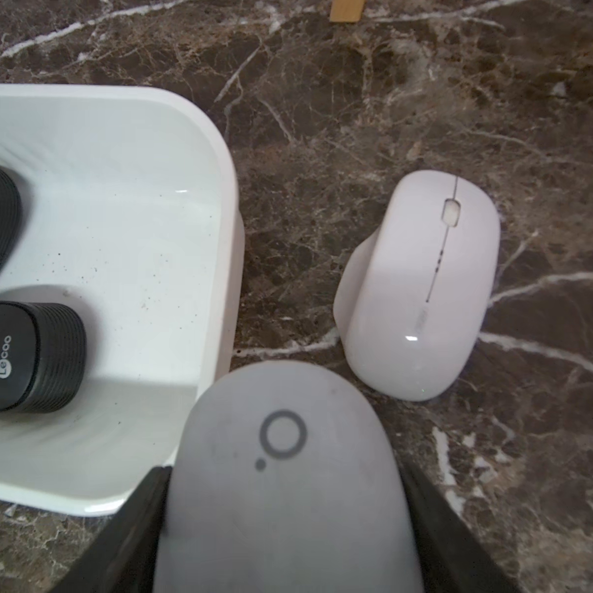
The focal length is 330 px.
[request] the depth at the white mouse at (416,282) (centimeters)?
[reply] About 15.2cm from the camera.
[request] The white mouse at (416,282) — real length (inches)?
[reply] About 4.3in, I think.
